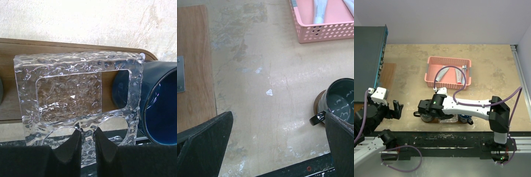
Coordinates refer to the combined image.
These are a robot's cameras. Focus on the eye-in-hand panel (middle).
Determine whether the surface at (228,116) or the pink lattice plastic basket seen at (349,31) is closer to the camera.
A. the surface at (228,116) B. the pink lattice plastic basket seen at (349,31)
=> A
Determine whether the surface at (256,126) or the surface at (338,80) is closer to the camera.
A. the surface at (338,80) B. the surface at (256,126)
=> A
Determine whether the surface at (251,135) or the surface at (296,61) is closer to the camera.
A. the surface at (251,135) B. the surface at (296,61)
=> A
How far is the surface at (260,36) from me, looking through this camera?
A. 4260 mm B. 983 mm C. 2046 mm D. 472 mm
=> D
